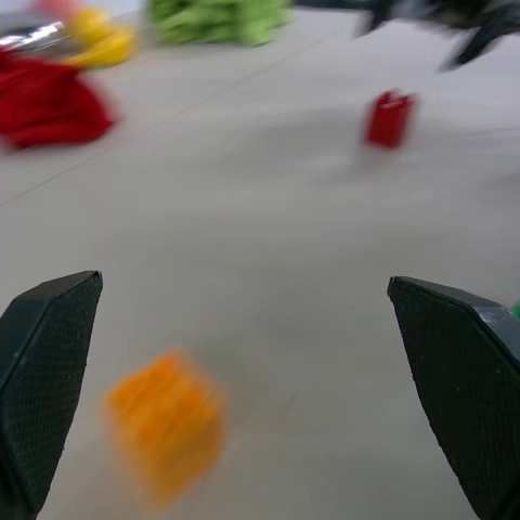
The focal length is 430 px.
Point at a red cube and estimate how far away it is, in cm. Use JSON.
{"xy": [391, 111], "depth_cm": 34.6}
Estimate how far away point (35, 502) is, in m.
0.065
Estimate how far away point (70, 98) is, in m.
0.394
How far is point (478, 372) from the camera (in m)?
0.068
